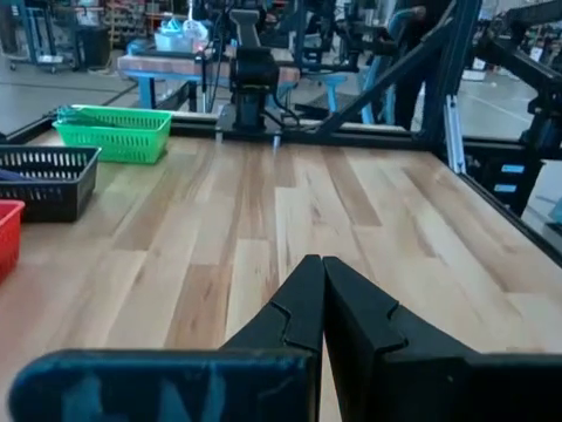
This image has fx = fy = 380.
Give the range difference of pixel (49, 103) relative to pixel (248, 246).
[A] 3216 mm [B] 1464 mm [C] 666 mm
=> [A] 3216 mm
Estimate depth: pixel (76, 25).
[A] 4592 mm [B] 2597 mm
=> [A] 4592 mm
If I'm looking through this camera, how far away is pixel (224, 290)?
[A] 1339 mm [B] 678 mm [C] 174 mm [D] 344 mm
=> [D] 344 mm
